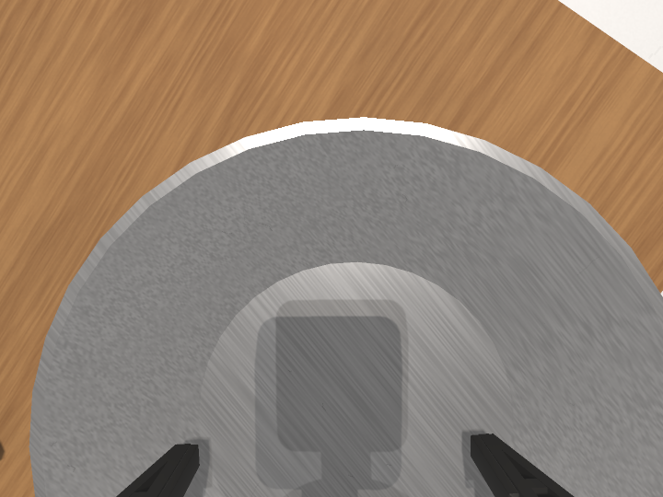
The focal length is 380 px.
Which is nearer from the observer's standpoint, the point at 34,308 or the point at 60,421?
the point at 60,421

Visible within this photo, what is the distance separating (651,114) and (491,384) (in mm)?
94

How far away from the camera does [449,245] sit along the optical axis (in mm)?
109

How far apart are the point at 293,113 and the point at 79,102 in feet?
0.217

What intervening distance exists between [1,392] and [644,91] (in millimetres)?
221

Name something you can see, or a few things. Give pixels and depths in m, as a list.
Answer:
- plate (354, 327): 0.116 m

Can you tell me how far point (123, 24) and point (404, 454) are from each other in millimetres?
157

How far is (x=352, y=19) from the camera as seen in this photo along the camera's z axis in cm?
11.5

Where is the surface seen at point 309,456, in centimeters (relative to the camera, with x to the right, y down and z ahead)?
(-0.7, 6.4, 11.9)

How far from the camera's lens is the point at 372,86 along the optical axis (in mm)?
116

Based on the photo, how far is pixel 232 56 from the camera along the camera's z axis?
117 millimetres

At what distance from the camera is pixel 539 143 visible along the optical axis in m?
0.116

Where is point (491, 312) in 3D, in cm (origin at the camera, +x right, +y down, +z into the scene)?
(4.7, 1.9, 11.3)

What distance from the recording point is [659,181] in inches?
4.55

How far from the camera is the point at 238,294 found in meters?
0.115

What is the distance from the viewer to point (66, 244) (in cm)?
12.1
